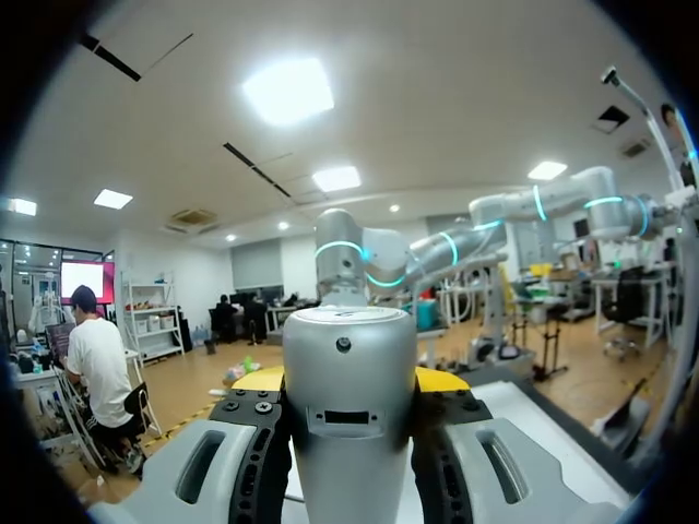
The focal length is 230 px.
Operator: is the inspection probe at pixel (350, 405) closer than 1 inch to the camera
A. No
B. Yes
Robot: A
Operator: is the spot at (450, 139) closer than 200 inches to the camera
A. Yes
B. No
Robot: A
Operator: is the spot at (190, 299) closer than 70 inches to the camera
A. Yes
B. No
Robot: B
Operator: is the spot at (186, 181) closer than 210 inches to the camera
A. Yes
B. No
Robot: A
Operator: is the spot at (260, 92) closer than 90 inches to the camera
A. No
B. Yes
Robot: B
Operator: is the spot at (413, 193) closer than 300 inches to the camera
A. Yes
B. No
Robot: A
